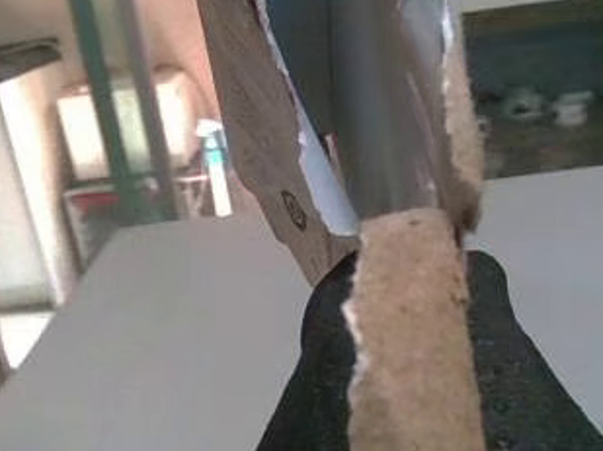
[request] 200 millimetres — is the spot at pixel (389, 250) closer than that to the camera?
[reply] yes
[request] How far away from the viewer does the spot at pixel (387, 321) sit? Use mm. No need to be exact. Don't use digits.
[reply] sixty-seven millimetres
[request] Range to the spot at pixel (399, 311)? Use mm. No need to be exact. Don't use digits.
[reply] sixty-eight millimetres
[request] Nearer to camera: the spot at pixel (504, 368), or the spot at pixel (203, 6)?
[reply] the spot at pixel (504, 368)
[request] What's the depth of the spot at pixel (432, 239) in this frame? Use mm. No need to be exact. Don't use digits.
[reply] seventy-five millimetres
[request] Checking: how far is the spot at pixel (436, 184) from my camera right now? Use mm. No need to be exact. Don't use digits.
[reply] eighty-two millimetres
